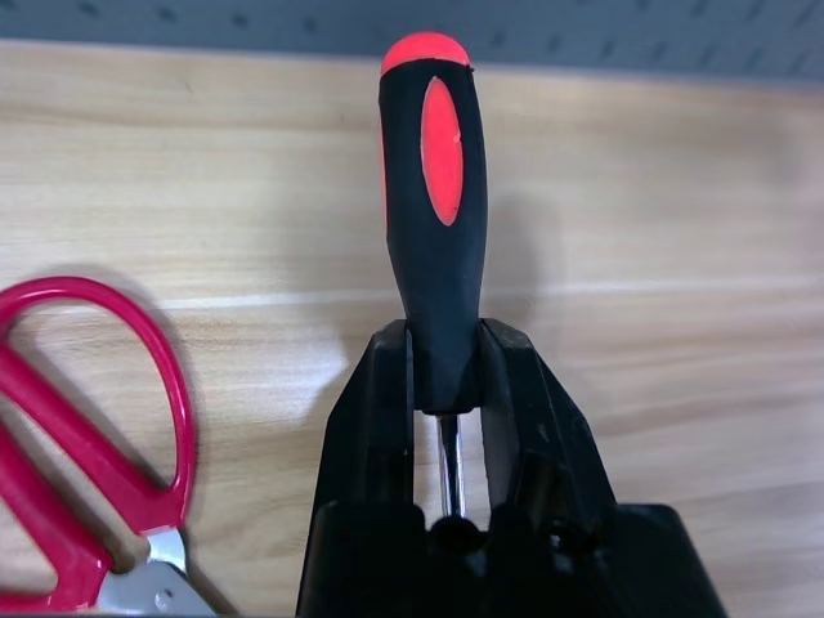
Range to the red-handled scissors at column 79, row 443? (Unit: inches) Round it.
That's 6 inches.

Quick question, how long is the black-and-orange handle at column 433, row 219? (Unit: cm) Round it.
9 centimeters, roughly.

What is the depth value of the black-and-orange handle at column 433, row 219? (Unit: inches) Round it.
It's roughly 5 inches from the lens.

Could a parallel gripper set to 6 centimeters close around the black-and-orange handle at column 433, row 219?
Yes.

